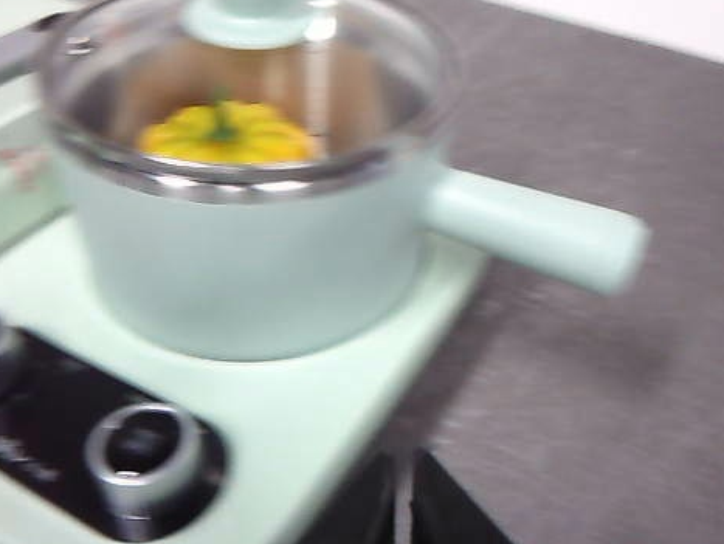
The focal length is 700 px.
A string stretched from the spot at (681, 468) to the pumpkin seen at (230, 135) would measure 25.4 centimeters.
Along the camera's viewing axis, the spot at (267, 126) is 31.8 centimeters out.
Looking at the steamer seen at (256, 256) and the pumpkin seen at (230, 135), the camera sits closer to the steamer.
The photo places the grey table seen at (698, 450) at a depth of 32.1 centimeters.
